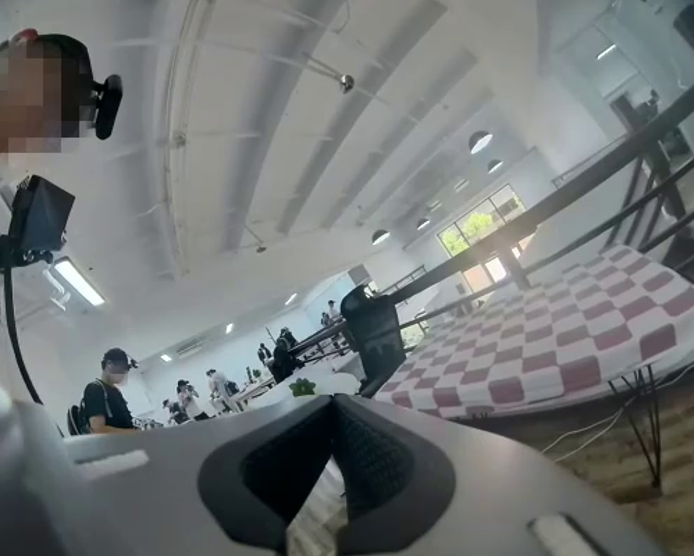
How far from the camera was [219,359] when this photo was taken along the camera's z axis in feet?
15.25

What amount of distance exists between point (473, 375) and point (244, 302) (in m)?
4.50

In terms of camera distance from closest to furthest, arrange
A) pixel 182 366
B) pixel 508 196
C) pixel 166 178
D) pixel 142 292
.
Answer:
pixel 166 178
pixel 142 292
pixel 182 366
pixel 508 196

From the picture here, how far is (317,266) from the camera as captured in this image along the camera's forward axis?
525.7cm

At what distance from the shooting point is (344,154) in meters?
3.96

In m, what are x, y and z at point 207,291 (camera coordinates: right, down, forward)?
(-2.955, 0.237, 3.950)

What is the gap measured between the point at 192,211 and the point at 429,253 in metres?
5.99

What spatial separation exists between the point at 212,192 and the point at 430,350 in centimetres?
372.6

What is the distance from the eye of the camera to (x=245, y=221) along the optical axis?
3.84 m

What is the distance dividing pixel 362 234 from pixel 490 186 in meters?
4.07

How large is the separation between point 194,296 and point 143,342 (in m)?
1.41

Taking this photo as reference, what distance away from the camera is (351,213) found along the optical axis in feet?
18.75

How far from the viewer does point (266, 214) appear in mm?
4241

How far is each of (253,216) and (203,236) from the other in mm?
1074

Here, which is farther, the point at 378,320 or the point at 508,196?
the point at 508,196

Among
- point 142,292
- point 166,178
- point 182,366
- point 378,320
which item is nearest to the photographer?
point 378,320

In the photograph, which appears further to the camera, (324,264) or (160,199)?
(324,264)

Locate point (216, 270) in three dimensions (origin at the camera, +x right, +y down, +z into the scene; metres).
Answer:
(-2.890, -0.214, 4.195)

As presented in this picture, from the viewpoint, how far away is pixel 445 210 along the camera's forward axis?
6.36m

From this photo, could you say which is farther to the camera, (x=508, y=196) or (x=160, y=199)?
(x=508, y=196)

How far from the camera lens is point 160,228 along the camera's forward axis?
100.41 inches

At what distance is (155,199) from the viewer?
2131 mm

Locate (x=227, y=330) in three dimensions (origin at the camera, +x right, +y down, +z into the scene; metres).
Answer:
(-3.076, 1.306, 4.816)
